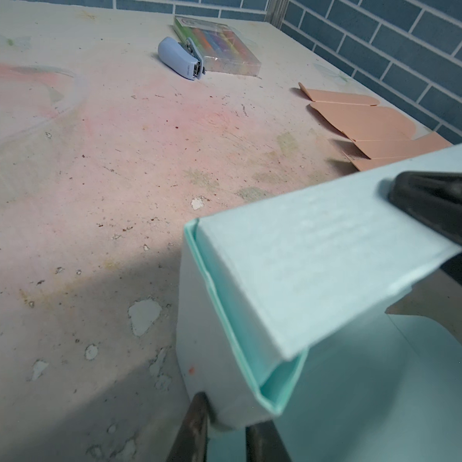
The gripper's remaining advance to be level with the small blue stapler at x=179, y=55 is 0.349 m.
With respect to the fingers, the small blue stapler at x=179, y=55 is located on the left.
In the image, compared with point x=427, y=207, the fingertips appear lower.
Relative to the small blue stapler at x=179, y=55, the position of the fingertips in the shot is lower.
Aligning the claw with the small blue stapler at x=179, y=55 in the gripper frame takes 0.054 m left and 0.151 m up.
